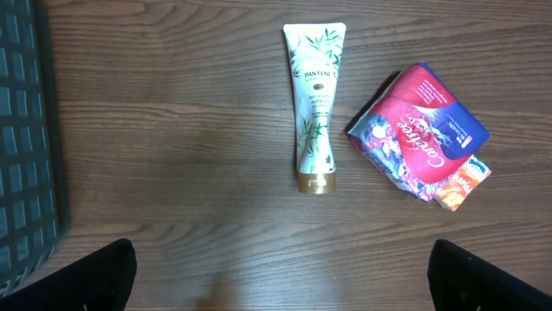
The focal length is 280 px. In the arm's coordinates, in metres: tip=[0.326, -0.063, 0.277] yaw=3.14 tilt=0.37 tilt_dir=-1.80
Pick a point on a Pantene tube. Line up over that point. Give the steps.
Pantene tube: at (315, 39)
Spot straight below the gripper: (257, 161)
Offset right in the picture ≈ 0.071 m
Offset up in the picture ≈ 0.154 m
Picture right, in the arm's axes = (cos(yaw), sin(yaw)) = (cos(3.14), sin(3.14)) = (-1.000, 0.002)
Picture up, in the arm's axes = (-sin(yaw), cos(yaw)) = (-0.002, -1.000)
Move = offset right × picture right + offset up × picture up = 0.071 × (-1.000, 0.002) + 0.154 × (-0.002, -1.000) = (-0.071, -0.154) m
New position = tip + move = (0.326, -0.063) + (-0.071, -0.154) = (0.255, -0.217) m
Distance to move = √((-0.071)² + (-0.154)²) = 0.170 m
Lined up to begin with (within 0.02 m)? 0.170 ≥ 0.02, so no
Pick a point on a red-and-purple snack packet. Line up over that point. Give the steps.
Red-and-purple snack packet: at (418, 134)
Spot straight below the gripper: (257, 161)
Offset right in the picture ≈ 0.186 m
Offset up in the picture ≈ 0.039 m
Picture right, in the arm's axes = (cos(yaw), sin(yaw)) = (cos(3.14), sin(3.14)) = (-1.000, 0.002)
Picture up, in the arm's axes = (-sin(yaw), cos(yaw)) = (-0.002, -1.000)
Move = offset right × picture right + offset up × picture up = 0.186 × (-1.000, 0.002) + 0.039 × (-0.002, -1.000) = (-0.186, -0.039) m
New position = tip + move = (0.326, -0.063) + (-0.186, -0.039) = (0.140, -0.102) m
Distance to move = √((-0.186)² + (-0.039)²) = 0.190 m
Lined up to begin with (within 0.02 m)? 0.190 ≥ 0.02, so no
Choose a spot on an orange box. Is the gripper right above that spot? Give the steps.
Orange box: at (474, 171)
Spot straight below the gripper: (257, 161)
Offset right in the picture ≈ 0.279 m
Offset up in the picture ≈ -0.008 m
Picture right, in the arm's axes = (cos(yaw), sin(yaw)) = (cos(3.14), sin(3.14)) = (-1.000, 0.002)
Picture up, in the arm's axes = (-sin(yaw), cos(yaw)) = (-0.002, -1.000)
Move = offset right × picture right + offset up × picture up = 0.279 × (-1.000, 0.002) + (-0.008) × (-0.002, -1.000) = (-0.279, 0.009) m
New position = tip + move = (0.326, -0.063) + (-0.279, 0.009) = (0.047, -0.054) m
Distance to move = √((-0.279)² + 0.009²) = 0.279 m
Lined up (within 0.02 m)? 0.279 ≥ 0.02, so no
